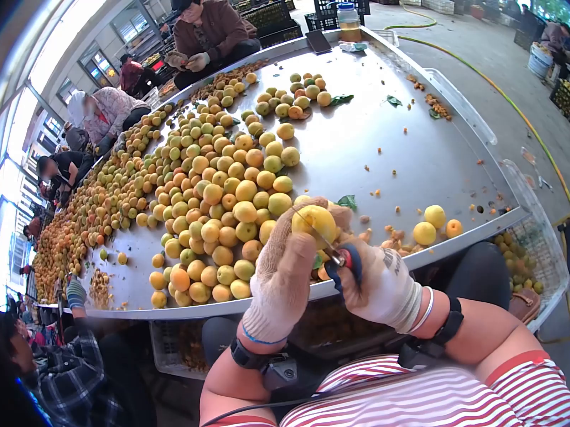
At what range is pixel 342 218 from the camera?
0.23 meters

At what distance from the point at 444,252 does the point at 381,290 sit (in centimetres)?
18.5

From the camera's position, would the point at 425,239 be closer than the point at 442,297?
No

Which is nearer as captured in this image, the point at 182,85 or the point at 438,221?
the point at 438,221

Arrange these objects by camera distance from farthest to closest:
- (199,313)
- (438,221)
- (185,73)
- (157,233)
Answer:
(185,73) > (157,233) > (199,313) > (438,221)

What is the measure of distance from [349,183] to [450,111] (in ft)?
1.18

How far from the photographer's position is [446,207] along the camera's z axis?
0.35m

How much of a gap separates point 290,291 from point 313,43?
95.1cm

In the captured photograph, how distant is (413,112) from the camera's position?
47.4 cm

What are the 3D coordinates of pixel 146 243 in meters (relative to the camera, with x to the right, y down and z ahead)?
(-0.455, 0.096, 0.604)

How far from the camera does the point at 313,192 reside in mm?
478

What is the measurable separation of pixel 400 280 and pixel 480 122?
0.77 meters

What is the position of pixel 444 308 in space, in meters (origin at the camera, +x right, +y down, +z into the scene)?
(0.187, 0.116, 0.191)

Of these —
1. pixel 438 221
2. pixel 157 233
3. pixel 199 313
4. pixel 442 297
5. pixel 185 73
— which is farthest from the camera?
pixel 185 73

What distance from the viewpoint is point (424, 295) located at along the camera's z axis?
210 mm

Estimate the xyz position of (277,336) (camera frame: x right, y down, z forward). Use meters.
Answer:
(-0.012, 0.137, 0.217)

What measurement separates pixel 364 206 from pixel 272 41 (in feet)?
5.17

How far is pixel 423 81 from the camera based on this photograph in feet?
1.54

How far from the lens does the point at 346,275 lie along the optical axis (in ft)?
0.68

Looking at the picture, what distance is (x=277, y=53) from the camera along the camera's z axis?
0.81 meters

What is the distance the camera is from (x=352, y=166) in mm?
473

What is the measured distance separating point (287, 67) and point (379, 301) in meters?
0.87
